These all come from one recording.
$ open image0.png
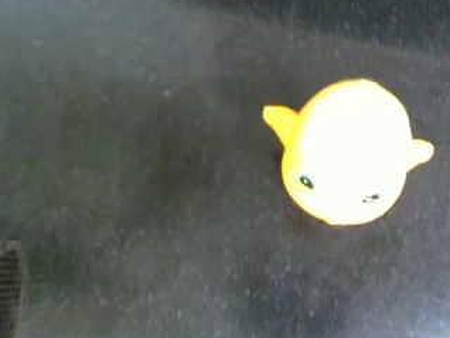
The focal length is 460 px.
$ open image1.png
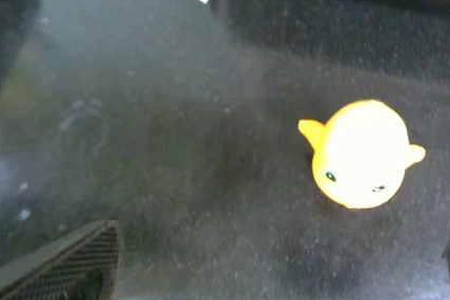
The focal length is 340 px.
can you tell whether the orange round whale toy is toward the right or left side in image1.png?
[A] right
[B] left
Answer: A
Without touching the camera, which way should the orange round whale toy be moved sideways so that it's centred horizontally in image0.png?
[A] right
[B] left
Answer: B
